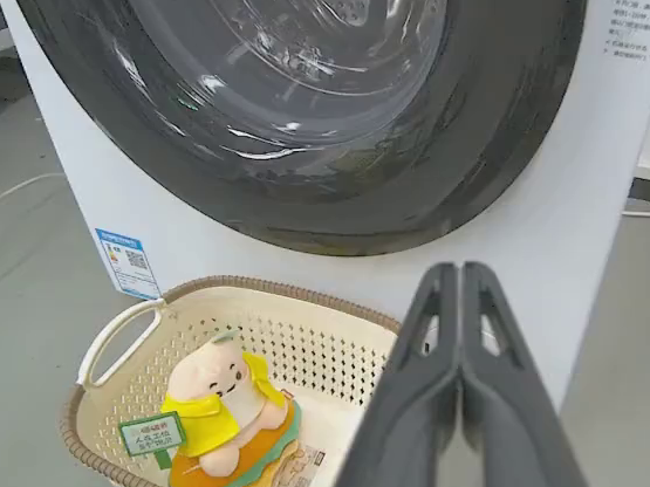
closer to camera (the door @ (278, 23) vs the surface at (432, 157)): surface at (432, 157)
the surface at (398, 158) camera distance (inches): 18
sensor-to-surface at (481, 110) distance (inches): 15
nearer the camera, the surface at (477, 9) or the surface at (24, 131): surface at (477, 9)
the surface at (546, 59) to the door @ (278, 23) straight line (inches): 11
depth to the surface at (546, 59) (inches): 13
